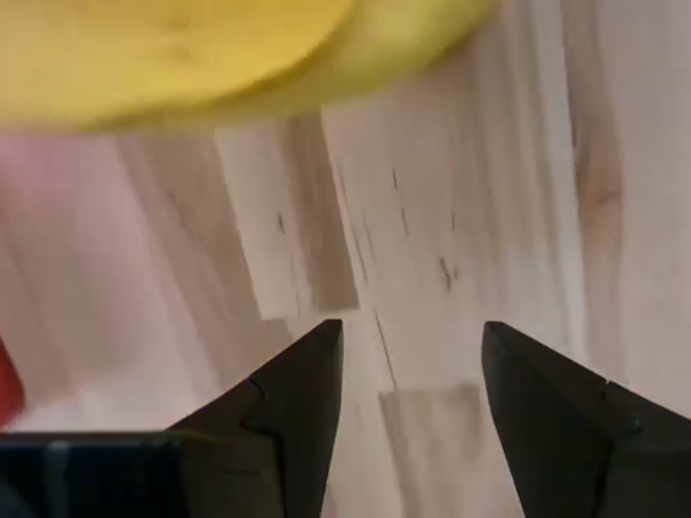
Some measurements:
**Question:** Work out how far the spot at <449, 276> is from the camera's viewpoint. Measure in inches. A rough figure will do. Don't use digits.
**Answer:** Seven inches

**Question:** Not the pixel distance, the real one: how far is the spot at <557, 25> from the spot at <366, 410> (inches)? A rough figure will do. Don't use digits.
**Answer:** Seven inches

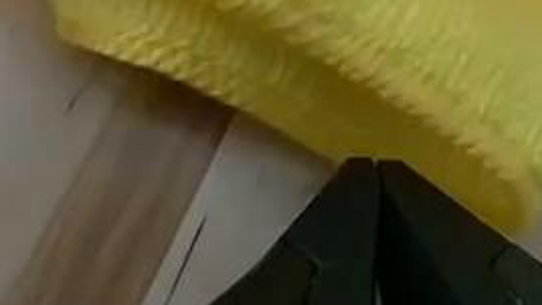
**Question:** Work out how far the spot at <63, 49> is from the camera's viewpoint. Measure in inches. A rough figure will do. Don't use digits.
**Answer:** Four inches

